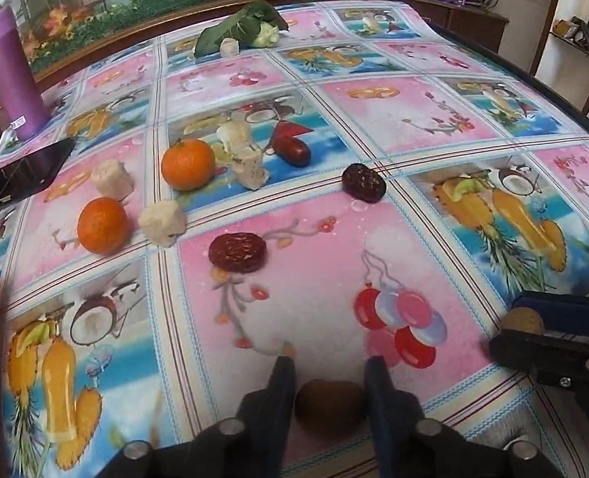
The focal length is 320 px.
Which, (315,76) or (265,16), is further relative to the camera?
(265,16)

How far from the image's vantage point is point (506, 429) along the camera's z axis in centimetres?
9.4

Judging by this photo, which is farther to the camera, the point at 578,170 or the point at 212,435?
the point at 578,170

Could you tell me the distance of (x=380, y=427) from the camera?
0.075 metres

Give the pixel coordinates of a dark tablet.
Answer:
(20,177)

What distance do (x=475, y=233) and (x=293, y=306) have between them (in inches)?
4.42

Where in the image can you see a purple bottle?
(12,75)

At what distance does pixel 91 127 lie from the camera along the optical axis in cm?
30.1

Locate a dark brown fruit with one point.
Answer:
(331, 407)

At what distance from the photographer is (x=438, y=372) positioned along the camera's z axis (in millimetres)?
117

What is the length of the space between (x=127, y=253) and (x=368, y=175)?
14.7cm

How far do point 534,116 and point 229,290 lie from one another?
0.370m

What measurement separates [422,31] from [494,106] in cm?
31.1

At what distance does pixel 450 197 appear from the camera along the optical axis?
0.185 m

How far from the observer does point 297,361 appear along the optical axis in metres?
0.127

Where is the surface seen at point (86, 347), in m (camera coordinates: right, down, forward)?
(-0.112, 0.051, 0.136)

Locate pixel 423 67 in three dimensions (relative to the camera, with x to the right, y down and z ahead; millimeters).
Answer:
(153, -224, 342)

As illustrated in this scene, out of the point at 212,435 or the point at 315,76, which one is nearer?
the point at 212,435

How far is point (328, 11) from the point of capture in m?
0.471

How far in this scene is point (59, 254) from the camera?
0.594ft
